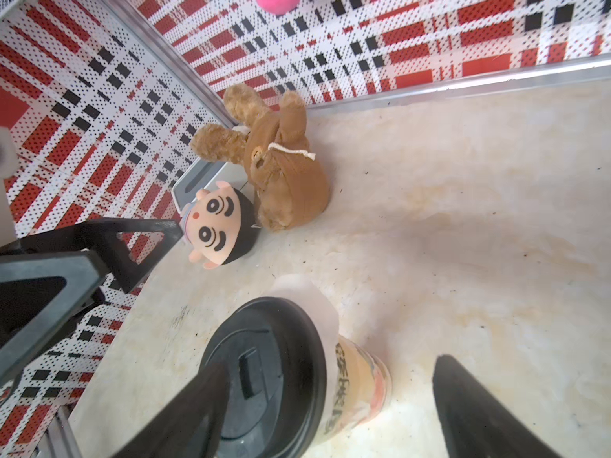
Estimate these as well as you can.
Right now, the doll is 37 centimeters from the gripper tips.
